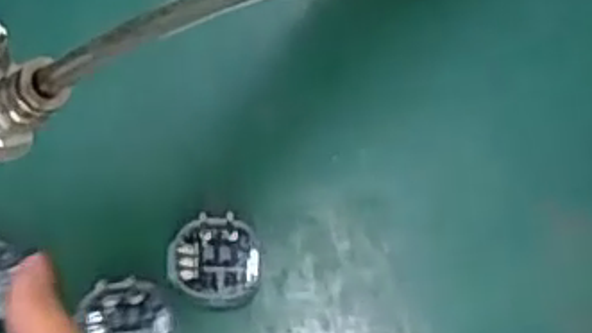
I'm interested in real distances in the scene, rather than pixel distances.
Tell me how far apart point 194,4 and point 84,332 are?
14.7 cm

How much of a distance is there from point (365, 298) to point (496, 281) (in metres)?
0.04

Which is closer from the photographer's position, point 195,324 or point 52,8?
point 195,324

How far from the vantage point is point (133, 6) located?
370 mm

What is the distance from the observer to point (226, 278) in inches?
12.48

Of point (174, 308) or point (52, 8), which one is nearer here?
point (174, 308)

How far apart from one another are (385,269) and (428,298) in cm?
1.6

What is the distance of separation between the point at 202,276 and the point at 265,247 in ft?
0.08

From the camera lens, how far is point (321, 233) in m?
0.33

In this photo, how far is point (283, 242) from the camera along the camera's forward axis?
12.93 inches

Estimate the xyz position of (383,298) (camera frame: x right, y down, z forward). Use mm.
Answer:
(27, 41, 325)

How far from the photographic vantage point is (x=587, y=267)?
333mm

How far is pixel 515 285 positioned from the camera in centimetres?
32.9

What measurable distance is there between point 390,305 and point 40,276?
107mm

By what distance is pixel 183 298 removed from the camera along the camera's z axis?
1.043 feet

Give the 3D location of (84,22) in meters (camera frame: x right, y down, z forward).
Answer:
(-0.074, -0.051, 0.366)

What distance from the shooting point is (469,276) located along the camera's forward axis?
1.082 feet

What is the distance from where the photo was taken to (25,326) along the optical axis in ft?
0.96

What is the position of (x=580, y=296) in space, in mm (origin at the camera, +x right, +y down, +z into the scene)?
(89, 40, 329)

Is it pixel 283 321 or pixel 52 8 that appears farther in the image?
pixel 52 8

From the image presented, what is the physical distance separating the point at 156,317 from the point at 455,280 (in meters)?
0.09
